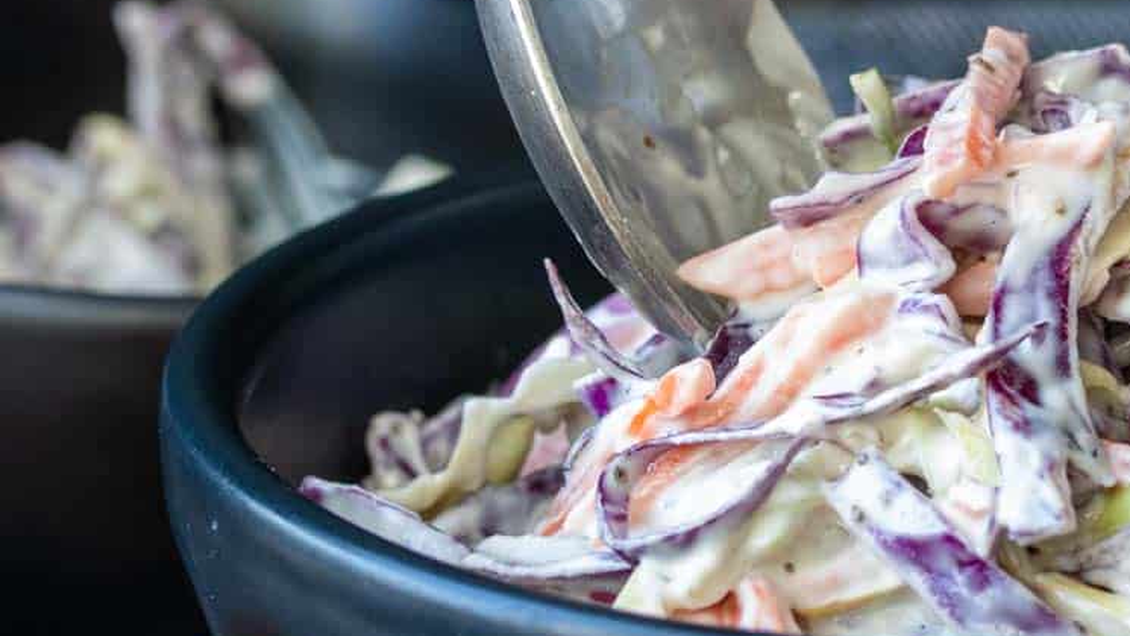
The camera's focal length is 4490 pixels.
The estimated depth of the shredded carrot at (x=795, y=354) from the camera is 16 inches.
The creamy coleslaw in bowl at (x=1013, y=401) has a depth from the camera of 16 inches.
